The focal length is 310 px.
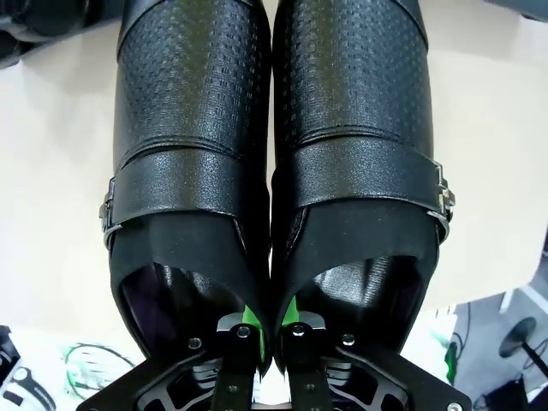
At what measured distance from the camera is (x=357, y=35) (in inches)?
4.10

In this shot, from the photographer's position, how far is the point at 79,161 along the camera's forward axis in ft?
0.987

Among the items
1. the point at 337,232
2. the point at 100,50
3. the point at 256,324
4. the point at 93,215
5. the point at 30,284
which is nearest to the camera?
the point at 337,232

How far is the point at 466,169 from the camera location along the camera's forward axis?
319 mm

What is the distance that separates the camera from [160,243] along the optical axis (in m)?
0.096

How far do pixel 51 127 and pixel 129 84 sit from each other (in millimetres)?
263

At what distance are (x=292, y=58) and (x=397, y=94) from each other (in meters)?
0.044

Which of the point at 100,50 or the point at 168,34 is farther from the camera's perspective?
the point at 100,50

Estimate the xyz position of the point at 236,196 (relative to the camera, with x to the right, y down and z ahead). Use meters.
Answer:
(-0.012, -0.005, 0.106)

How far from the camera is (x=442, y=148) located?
12.26 inches

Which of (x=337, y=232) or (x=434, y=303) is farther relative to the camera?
(x=434, y=303)

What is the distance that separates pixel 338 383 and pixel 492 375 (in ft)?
8.447

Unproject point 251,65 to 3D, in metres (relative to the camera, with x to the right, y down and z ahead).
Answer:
(-0.009, -0.059, 0.117)

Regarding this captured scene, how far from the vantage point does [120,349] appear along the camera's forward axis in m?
0.557

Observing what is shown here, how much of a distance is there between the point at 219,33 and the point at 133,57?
0.041 metres

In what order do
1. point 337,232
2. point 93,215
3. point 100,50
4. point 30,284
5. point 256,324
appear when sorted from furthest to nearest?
point 30,284, point 93,215, point 100,50, point 256,324, point 337,232

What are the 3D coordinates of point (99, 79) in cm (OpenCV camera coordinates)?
(-18.5, -13.9, 27.4)

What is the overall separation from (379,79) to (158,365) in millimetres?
132

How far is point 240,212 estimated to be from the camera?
0.347 ft

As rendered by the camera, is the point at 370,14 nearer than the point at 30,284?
Yes

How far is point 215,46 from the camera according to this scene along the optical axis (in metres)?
0.108

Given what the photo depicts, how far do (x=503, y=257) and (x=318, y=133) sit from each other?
0.423 metres

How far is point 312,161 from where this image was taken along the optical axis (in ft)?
0.337
